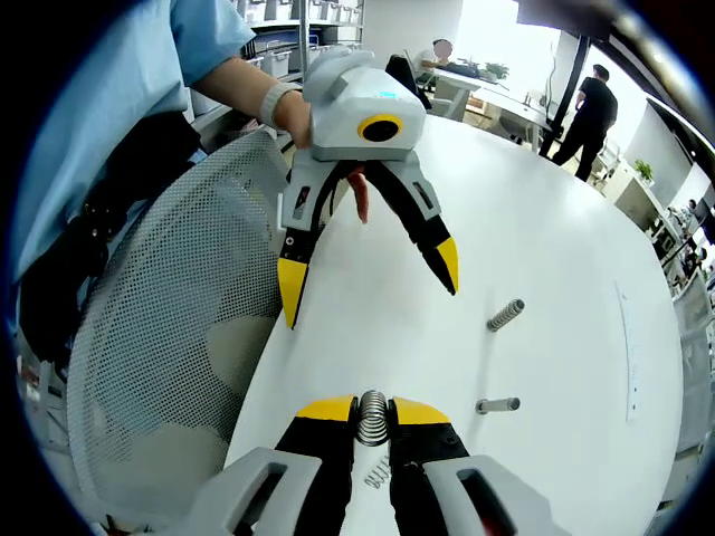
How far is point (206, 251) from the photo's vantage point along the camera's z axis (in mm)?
207

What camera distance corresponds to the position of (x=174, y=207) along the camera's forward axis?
16.3cm

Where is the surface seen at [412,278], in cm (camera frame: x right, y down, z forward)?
(5.2, -0.7, 27.0)

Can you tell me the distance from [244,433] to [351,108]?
27.5 cm

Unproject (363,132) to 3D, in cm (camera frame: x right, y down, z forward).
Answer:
(-0.2, -9.3, 12.3)

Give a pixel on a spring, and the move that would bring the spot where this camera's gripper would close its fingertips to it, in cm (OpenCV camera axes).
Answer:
(371, 417), offset (-0.2, -0.1, -2.8)

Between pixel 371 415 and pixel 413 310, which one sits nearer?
pixel 371 415

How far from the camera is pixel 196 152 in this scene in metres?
0.18

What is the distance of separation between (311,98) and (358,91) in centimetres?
3.5

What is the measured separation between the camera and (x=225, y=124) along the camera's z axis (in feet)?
4.07

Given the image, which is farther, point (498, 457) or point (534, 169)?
point (534, 169)

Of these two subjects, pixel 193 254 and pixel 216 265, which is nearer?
pixel 193 254

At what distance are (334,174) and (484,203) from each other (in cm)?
29.7

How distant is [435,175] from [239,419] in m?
0.46

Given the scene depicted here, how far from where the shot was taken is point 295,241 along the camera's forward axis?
155 mm

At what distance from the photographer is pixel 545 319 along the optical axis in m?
0.25

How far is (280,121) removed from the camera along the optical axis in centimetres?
18.1

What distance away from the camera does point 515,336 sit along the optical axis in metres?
0.24
